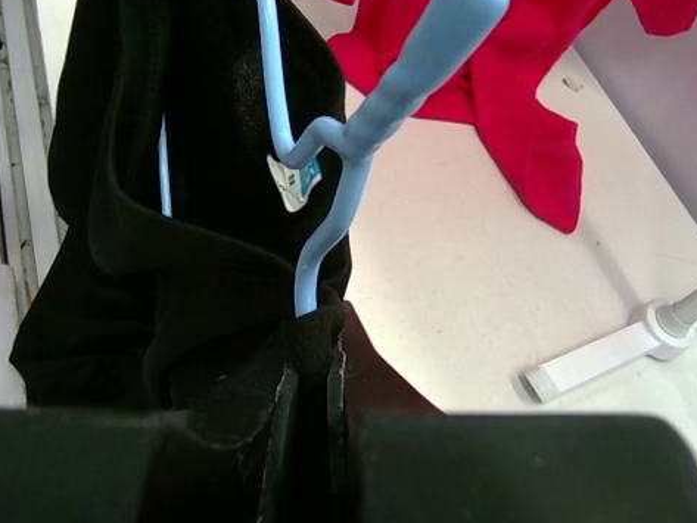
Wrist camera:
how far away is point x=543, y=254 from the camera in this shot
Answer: 61.2 centimeters
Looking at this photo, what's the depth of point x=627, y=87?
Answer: 77.5 centimeters
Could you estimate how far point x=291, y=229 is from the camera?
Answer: 16.8 centimeters
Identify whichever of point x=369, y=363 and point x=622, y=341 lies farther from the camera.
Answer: Point x=622, y=341
